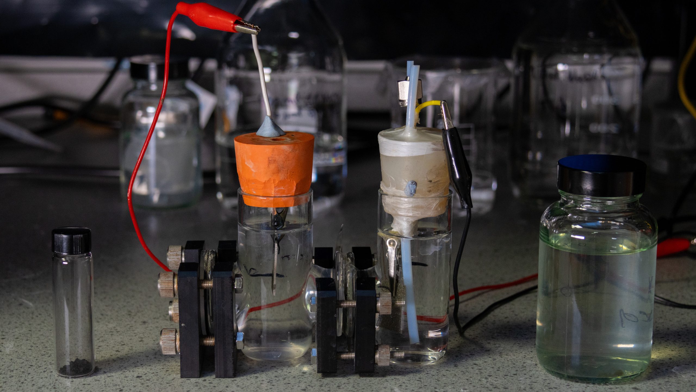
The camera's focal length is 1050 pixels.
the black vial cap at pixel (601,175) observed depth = 44.3 cm.
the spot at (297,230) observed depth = 48.1 cm.
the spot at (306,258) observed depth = 48.8 cm.
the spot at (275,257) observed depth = 48.1 cm.
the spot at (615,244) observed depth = 46.0 cm.
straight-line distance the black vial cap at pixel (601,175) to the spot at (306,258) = 14.0 cm.
